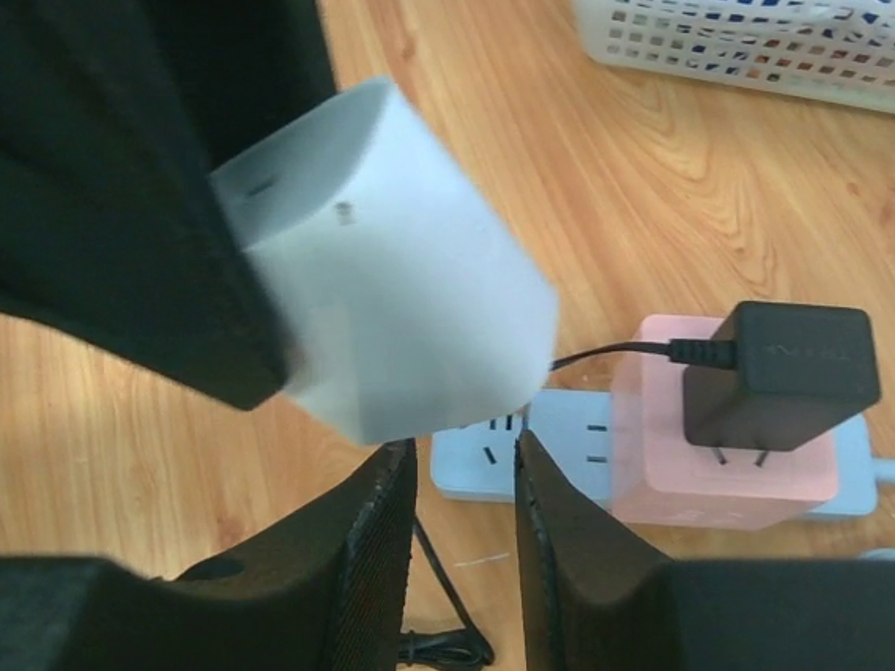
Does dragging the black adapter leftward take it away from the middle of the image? no
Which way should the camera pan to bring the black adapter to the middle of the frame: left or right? right
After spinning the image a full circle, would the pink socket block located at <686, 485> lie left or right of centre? right
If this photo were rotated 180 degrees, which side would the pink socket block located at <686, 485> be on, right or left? left
